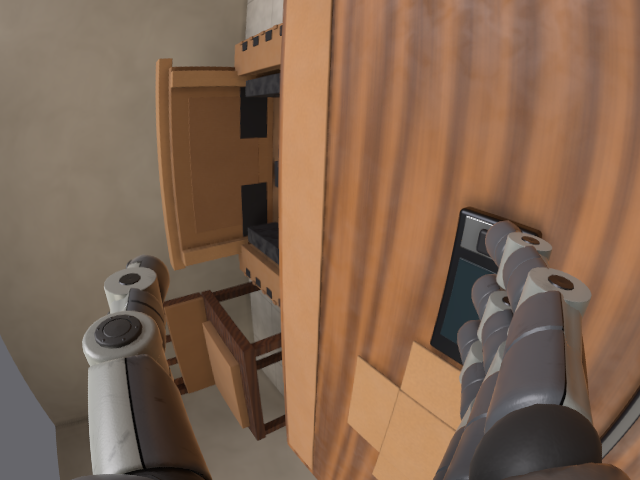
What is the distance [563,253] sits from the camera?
0.701 ft

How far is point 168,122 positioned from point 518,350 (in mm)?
1886

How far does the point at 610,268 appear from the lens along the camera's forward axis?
0.18 meters

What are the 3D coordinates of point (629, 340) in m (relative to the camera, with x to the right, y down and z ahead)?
(0.252, 0.082, 0.166)

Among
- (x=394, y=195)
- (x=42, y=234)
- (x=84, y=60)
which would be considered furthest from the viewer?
(x=42, y=234)

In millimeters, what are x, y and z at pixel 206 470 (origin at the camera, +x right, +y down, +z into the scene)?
(-28, 56, 61)

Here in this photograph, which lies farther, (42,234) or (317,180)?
(42,234)

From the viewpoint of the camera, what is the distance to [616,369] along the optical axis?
175mm

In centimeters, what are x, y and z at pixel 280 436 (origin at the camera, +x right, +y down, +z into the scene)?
(-35.4, 176.2, 250.6)

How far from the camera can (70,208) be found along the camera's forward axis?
1.82 m

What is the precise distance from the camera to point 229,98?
1684 mm

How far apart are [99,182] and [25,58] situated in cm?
110.2

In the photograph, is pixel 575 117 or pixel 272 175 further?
pixel 272 175

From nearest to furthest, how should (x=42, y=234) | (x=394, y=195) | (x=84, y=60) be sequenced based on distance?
(x=394, y=195), (x=84, y=60), (x=42, y=234)

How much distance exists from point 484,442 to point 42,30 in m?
2.66

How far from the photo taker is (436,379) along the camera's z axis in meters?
0.35

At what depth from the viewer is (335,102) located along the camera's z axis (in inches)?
15.92

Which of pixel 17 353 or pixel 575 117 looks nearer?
pixel 575 117

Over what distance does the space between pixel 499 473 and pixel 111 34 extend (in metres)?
2.58

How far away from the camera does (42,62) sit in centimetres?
134.5

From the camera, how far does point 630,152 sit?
15.1cm

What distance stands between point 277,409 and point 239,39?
3295 millimetres

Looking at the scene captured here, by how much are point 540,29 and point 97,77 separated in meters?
2.44
